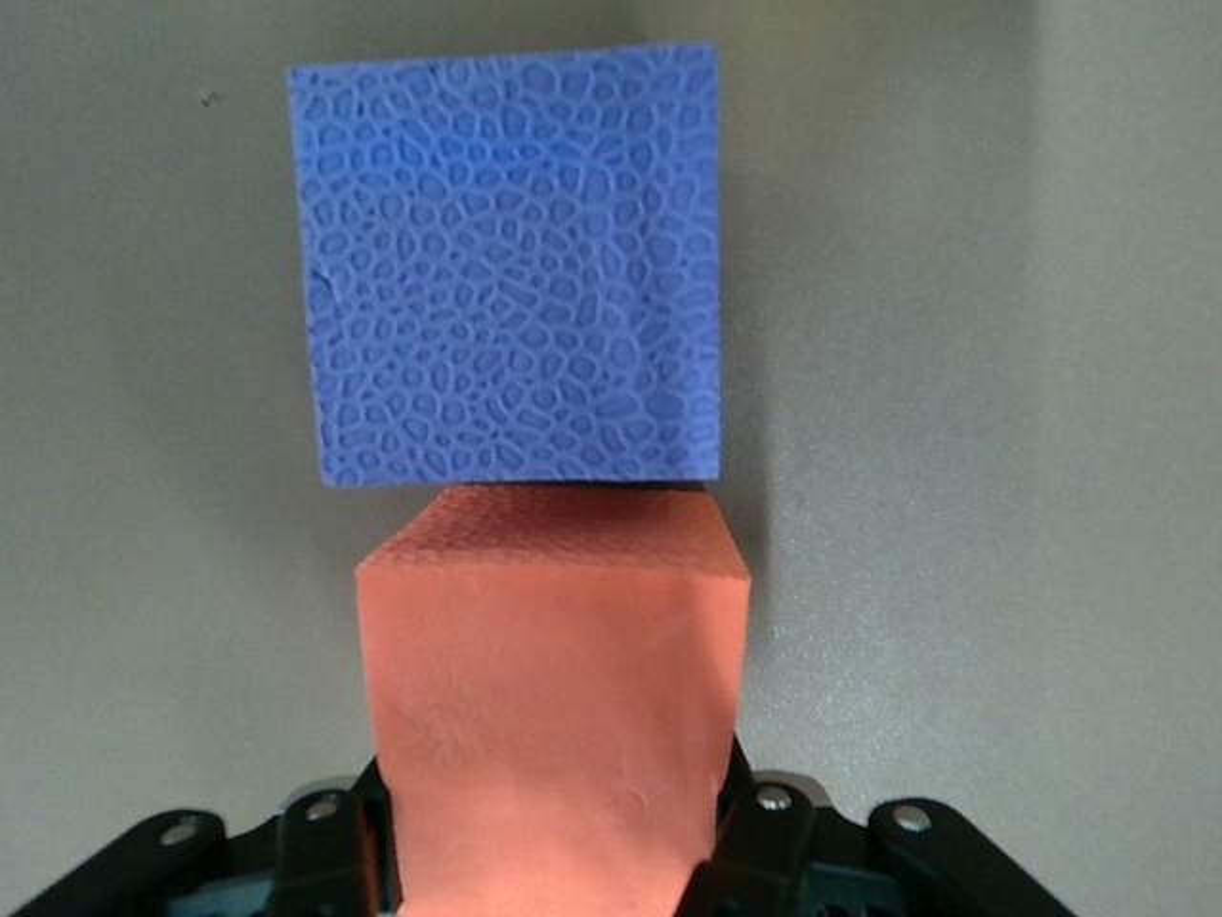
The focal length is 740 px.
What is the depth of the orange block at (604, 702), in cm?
10.9
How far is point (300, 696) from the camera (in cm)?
18.1
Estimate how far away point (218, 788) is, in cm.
18.6
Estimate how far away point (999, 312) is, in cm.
15.8
